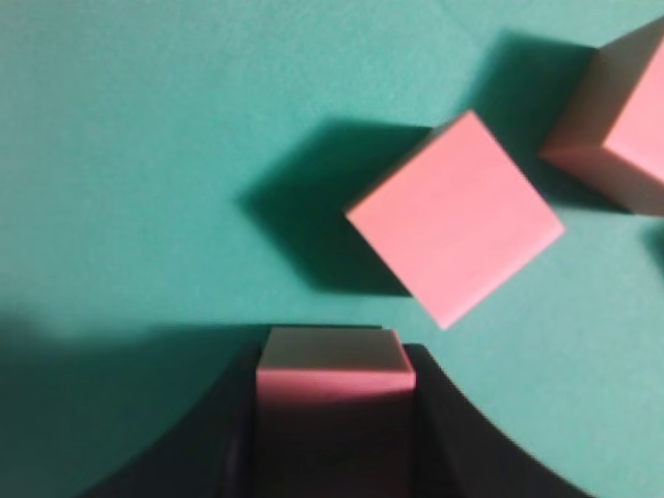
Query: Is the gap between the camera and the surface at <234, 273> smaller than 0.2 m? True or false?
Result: True
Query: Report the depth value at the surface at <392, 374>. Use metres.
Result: Measured from the camera, the surface at <392, 374> is 0.096 m away.
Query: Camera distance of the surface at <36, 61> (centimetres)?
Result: The range from the camera to the surface at <36, 61> is 12.2 cm.
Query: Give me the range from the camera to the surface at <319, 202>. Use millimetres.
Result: The surface at <319, 202> sits 125 mm from the camera.
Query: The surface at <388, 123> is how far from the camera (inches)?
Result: The surface at <388, 123> appears at a camera distance of 4.9 in.
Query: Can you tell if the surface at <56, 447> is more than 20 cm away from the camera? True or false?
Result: False
